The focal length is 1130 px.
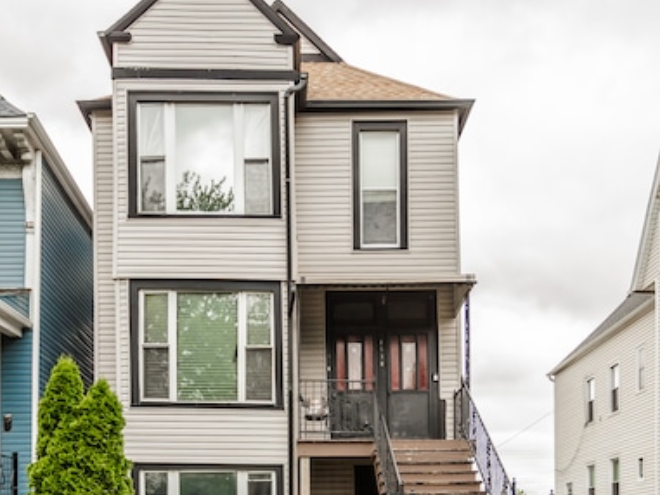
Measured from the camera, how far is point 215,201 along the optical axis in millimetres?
17759

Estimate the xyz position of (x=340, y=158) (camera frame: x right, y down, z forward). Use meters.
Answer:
(0.18, -1.53, 19.46)

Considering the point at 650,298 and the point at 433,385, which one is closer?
the point at 433,385

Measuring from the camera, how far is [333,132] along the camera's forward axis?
1949 cm

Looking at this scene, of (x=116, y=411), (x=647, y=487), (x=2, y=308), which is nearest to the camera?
(x=116, y=411)

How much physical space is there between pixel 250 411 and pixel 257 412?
111 mm

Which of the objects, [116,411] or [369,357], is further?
[369,357]

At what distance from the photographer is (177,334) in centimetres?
1737

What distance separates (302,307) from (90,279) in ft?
18.2

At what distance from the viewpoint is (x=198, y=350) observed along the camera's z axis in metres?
17.3

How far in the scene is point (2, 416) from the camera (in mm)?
17804

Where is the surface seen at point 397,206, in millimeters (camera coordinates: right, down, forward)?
(1158, -697, 19416)

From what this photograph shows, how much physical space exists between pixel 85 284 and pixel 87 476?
9.61 metres

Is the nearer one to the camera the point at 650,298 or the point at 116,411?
the point at 116,411

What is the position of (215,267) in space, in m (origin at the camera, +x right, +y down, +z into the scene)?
(-1.78, 0.31, 17.50)

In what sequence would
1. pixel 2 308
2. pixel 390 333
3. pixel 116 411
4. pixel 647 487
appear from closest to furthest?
pixel 116 411 → pixel 2 308 → pixel 390 333 → pixel 647 487

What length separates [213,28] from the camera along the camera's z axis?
17994mm

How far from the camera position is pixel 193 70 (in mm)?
17809

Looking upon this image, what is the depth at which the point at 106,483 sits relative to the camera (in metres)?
13.4

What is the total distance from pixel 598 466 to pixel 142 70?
67.1 ft

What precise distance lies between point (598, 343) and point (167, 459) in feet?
60.1

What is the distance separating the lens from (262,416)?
679 inches

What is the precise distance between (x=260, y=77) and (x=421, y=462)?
6536 millimetres
